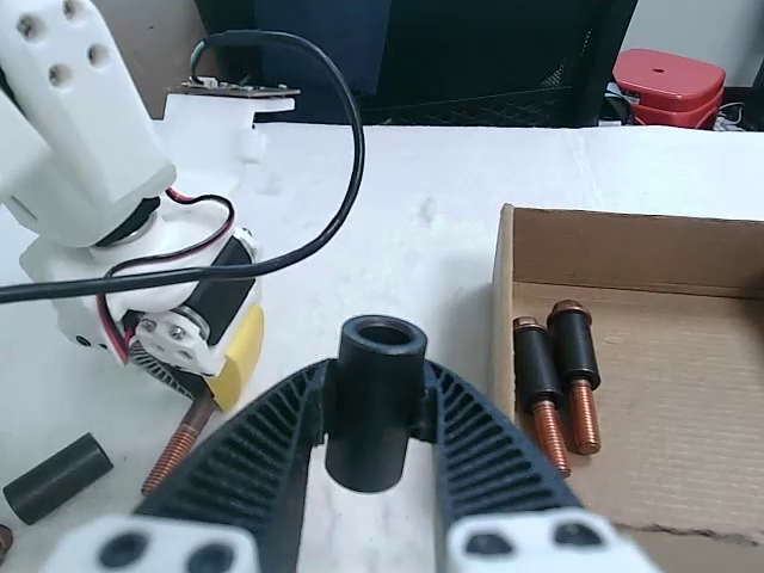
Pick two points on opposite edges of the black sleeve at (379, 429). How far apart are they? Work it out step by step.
Real size ≈ 4.5 cm
Edge pixels: (379, 315), (379, 492)
Apparent size = 492 - 315 = 177 px
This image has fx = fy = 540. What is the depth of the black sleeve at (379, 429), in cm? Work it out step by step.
Distance = focal length * real size / apparent size = 540 * 4.5 / 177 = 13.7 cm
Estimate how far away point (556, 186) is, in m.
0.40
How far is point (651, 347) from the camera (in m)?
0.28
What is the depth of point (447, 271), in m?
0.33
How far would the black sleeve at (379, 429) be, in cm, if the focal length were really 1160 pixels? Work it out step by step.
Distance = focal length * real size / apparent size = 1160 * 4.5 / 177 = 29.5 cm
